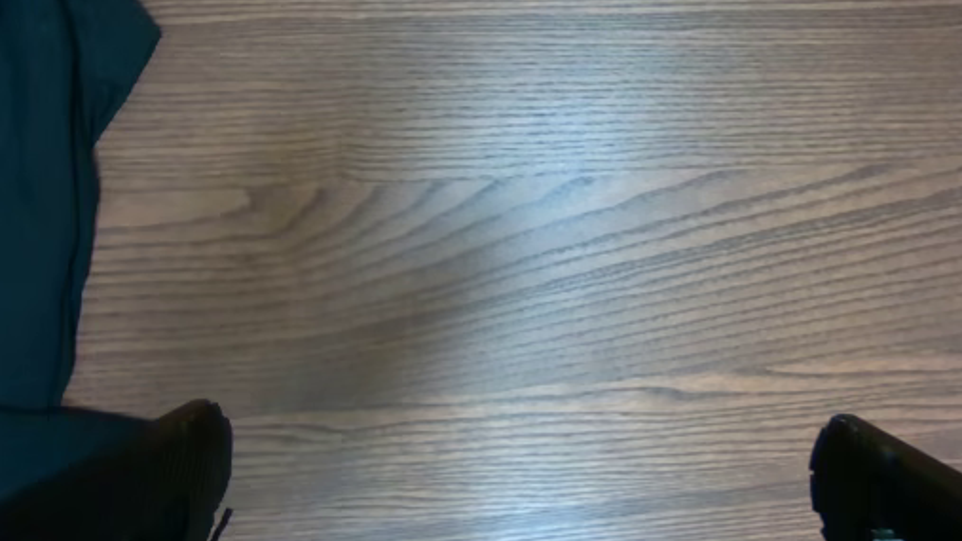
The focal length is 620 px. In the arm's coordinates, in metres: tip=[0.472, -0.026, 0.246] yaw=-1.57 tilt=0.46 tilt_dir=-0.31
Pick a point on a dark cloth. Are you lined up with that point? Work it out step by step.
Dark cloth: at (37, 29)
Where the gripper would land: (456, 267)
Error right in the image ≈ -0.200 m
Error up in the image ≈ 0.115 m
Image right, in the arm's axes = (cos(yaw), sin(yaw)) = (cos(-1.57), sin(-1.57)) = (0.001, -1.000)
Image up, in the arm's axes = (-sin(yaw), cos(yaw)) = (1.000, 0.001)
Move = error right × image right + error up × image up = -0.200 × (0.001, -1.000) + 0.115 × (1.000, 0.001) = (0.115, 0.200) m
Target = tip + move = (0.472, -0.026) + (0.115, 0.200) = (0.587, 0.174) m
Length of the move = √(0.115² + 0.200²) = 0.231 m
Lined up (within 0.02 m)? 0.231 ≥ 0.02, so no
